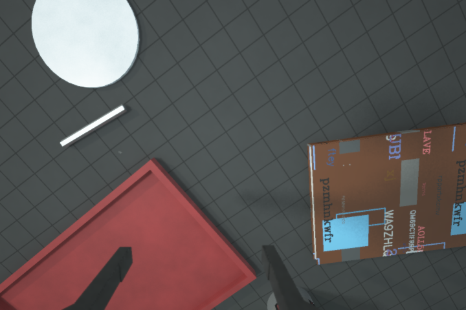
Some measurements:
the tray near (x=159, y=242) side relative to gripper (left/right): left
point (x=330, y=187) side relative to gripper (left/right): right
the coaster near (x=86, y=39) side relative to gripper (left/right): left
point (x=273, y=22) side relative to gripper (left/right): right
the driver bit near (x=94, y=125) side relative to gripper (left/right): left
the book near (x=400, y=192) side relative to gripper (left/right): right
